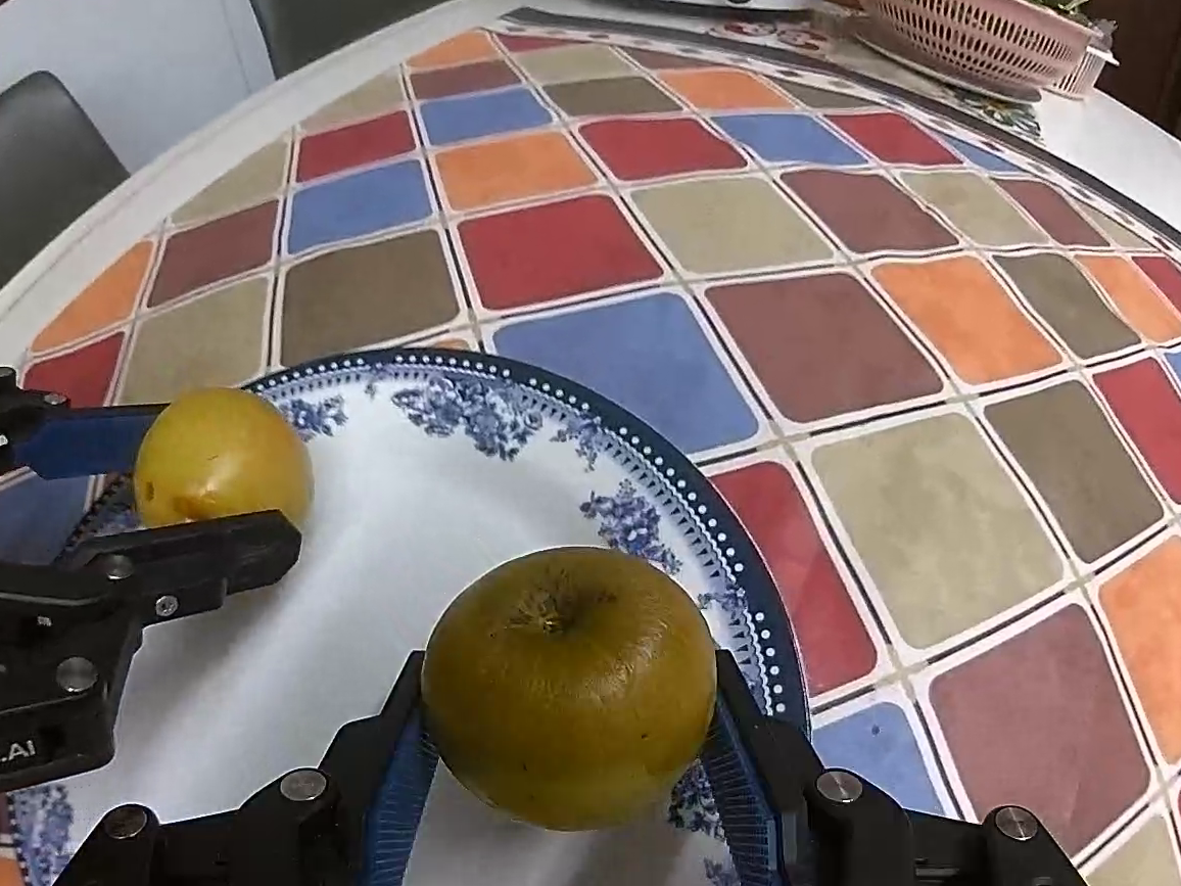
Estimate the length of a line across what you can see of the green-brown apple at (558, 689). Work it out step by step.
True size ~ 4.6 cm
Edge pixels: (420, 689), (717, 689)
Size in pixels = 717 - 420 = 297 px
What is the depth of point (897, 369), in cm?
19.3
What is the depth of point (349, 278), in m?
0.230
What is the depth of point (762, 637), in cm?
13.3
